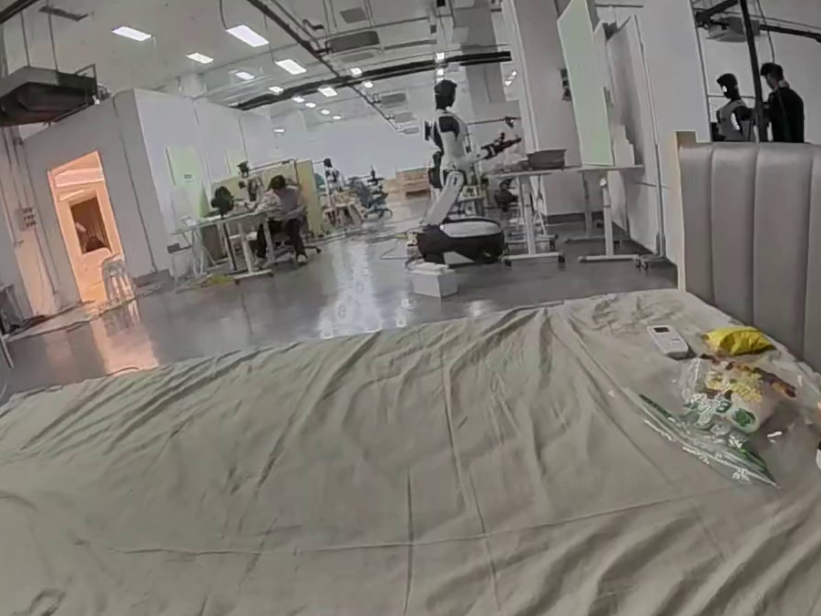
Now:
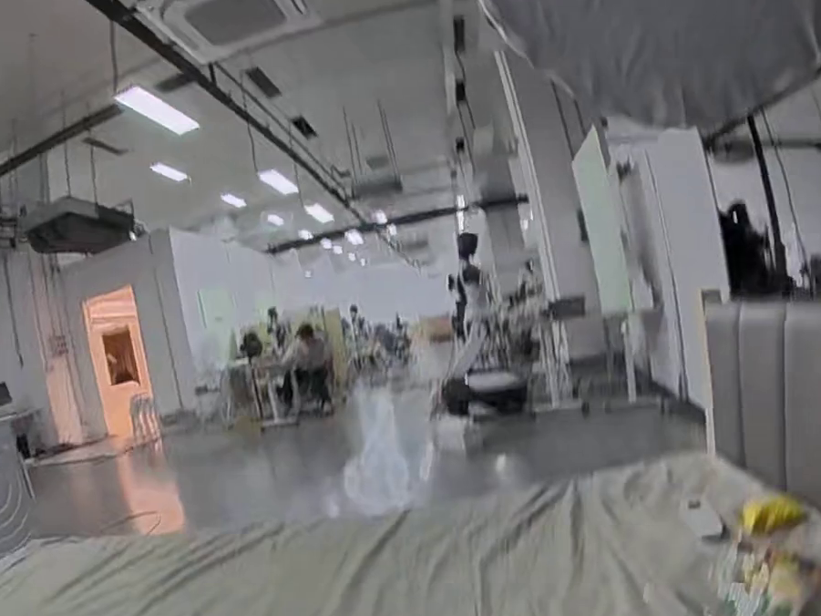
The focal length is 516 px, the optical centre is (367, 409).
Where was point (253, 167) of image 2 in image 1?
[221, 22]
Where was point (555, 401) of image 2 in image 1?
[531, 252]
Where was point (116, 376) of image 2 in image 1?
[86, 244]
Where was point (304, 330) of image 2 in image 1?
[277, 182]
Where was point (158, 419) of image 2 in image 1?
[131, 281]
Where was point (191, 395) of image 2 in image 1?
[164, 254]
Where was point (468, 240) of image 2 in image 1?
[446, 88]
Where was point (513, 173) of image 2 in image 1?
[495, 29]
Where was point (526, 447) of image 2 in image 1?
[501, 293]
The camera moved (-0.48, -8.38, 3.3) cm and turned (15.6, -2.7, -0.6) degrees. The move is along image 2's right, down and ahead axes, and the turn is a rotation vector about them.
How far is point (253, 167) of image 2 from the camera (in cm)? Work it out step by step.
Same point in image 1: (221, 22)
Lens distortion: too large to triangulate
Depth ≈ 766.6 cm
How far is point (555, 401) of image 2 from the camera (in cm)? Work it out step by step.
Same point in image 1: (531, 252)
Lens distortion: too large to triangulate
Depth ≈ 416.6 cm
